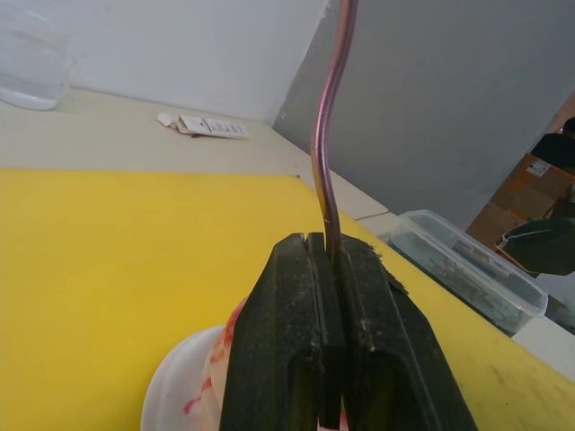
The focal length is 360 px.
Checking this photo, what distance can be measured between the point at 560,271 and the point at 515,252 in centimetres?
2.4

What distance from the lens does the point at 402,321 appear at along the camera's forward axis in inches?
2.42

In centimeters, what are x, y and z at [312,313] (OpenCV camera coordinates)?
(0.4, 1.6, 6.0)

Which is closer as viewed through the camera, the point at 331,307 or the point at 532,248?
the point at 331,307

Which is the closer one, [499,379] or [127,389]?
[127,389]

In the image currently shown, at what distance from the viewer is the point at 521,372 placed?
35.5 cm

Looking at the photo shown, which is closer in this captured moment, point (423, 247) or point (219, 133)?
point (423, 247)

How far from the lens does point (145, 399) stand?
0.528 ft

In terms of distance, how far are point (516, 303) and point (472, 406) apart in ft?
0.628

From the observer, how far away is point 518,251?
0.152 m

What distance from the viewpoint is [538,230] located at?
14.8 cm

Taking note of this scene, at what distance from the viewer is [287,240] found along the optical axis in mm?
81

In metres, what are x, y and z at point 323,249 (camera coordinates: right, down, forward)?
(0.007, 0.007, 0.078)

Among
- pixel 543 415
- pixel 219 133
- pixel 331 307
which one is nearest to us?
pixel 331 307

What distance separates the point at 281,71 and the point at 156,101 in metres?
0.321

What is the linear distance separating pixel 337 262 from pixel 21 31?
1.618ft

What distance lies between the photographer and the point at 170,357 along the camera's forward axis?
18.0 cm

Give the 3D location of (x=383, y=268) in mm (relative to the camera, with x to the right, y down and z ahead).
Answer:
(19, 10, 72)

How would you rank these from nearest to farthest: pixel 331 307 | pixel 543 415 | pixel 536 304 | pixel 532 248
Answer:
pixel 331 307 < pixel 532 248 < pixel 543 415 < pixel 536 304

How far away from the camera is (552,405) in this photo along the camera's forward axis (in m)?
0.328

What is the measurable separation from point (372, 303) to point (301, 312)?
1.3 centimetres

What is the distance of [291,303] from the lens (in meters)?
0.062
